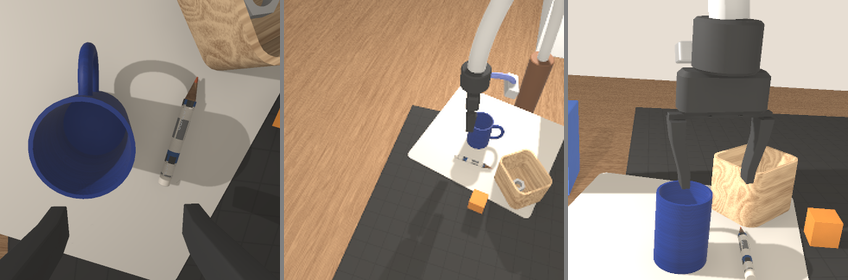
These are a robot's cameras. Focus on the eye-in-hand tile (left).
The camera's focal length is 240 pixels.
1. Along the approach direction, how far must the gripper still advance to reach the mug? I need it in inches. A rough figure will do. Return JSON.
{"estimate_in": 5}
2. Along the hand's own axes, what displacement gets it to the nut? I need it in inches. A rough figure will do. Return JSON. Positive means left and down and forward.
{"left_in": -5, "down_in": -5, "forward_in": 4}
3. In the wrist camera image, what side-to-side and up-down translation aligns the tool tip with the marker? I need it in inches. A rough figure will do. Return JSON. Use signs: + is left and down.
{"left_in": -2, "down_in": -1}
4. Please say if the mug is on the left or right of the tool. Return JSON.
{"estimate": "left"}
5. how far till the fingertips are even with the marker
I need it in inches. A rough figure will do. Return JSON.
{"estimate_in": 4}
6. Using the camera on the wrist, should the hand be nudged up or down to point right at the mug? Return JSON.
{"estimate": "up"}
